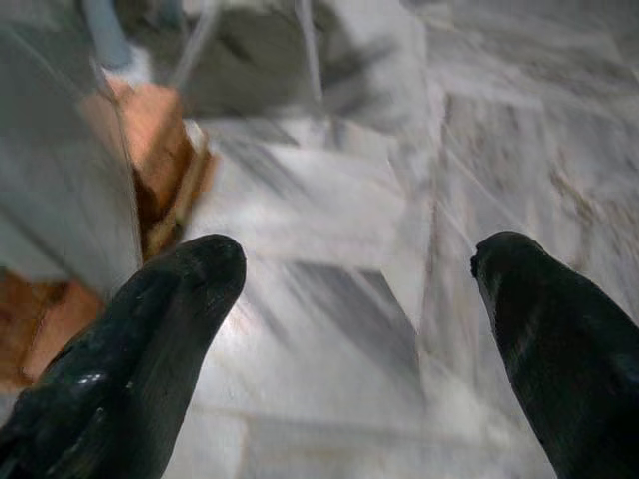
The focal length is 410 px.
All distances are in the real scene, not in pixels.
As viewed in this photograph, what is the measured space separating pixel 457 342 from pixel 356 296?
227 mm

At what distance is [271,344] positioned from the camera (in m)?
0.782

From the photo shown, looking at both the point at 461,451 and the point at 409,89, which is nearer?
the point at 461,451

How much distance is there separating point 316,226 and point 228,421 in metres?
0.436

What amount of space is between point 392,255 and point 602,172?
2.232 ft

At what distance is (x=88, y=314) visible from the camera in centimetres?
68.7

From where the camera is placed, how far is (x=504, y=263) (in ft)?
0.294

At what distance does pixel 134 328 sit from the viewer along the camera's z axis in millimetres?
63

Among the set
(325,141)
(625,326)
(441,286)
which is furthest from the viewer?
(325,141)

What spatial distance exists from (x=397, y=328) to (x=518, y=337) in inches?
30.64

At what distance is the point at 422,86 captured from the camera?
1196mm

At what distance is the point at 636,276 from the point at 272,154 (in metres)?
0.914

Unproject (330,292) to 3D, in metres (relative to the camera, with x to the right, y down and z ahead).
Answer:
(0.024, 0.121, 0.850)

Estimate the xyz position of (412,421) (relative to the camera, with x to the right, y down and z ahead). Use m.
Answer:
(0.173, 0.345, 0.746)

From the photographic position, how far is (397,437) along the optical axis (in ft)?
2.389

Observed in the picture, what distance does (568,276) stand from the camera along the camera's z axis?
0.076 metres

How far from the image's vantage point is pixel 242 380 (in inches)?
29.21

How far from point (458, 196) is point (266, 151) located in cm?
49.2

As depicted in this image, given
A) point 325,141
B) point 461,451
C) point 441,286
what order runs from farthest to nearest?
point 325,141
point 441,286
point 461,451

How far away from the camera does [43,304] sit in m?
0.670

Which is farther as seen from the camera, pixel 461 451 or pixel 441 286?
pixel 441 286

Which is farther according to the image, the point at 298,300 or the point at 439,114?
the point at 439,114

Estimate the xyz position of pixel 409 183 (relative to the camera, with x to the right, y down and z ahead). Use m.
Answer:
(0.225, -0.131, 1.006)
